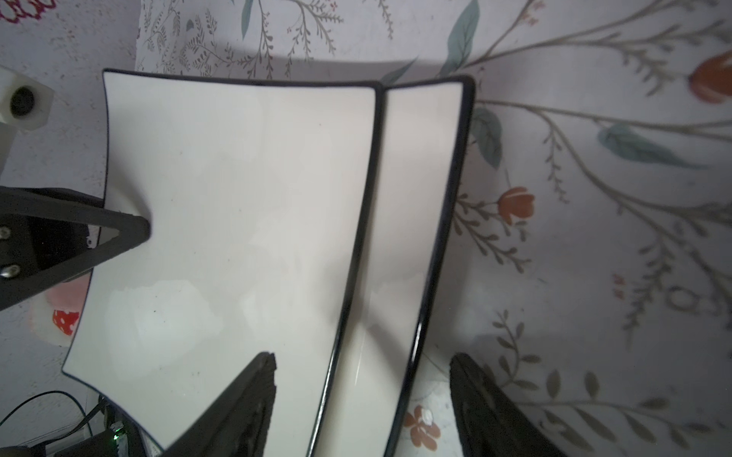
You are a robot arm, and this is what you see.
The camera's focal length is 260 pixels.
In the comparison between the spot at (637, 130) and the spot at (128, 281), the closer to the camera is the spot at (637, 130).
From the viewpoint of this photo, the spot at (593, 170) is 3.1 in away.
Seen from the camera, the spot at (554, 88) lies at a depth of 3.4 in.
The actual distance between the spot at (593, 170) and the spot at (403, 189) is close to 2.4 in.
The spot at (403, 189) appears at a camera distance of 4.1 in.
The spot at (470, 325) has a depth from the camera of 3.9 in.
